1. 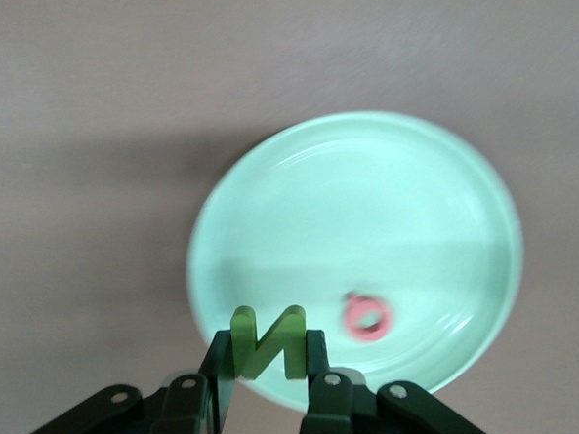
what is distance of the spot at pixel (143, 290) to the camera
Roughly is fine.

About 258 millimeters.

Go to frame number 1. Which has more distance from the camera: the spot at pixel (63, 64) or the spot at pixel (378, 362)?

Farther: the spot at pixel (378, 362)

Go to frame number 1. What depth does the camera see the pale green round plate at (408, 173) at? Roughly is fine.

The pale green round plate at (408, 173) sits about 231 millimeters away.

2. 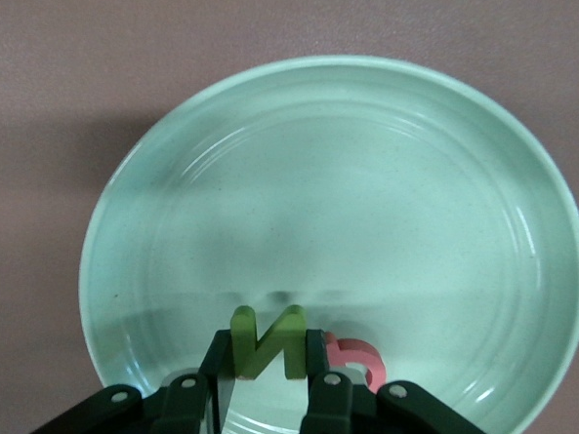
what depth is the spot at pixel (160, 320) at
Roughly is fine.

It's 172 millimeters away.

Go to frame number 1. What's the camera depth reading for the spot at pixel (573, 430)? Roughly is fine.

Its depth is about 288 millimeters.

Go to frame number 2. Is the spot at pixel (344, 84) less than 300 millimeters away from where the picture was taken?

yes

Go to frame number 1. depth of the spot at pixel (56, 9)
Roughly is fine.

That's 211 millimeters.

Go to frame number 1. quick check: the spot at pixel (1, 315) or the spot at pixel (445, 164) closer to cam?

The spot at pixel (445, 164) is closer to the camera.

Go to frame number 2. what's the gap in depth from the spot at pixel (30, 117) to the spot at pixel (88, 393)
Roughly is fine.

The spot at pixel (88, 393) sits 37 millimeters further back.

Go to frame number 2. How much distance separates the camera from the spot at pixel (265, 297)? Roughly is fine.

It's roughly 171 millimeters from the lens.

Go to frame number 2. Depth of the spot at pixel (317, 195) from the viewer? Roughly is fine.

About 157 millimeters from the camera.

